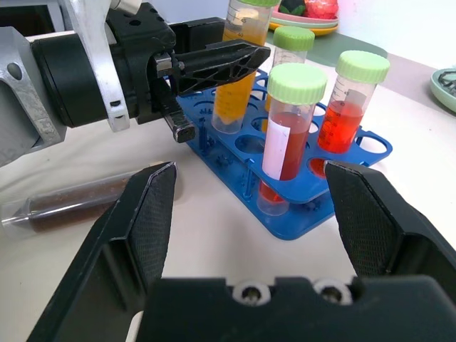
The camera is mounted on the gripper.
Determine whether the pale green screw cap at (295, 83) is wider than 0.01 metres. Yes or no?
Yes.
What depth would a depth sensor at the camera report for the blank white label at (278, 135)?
0.172 metres.
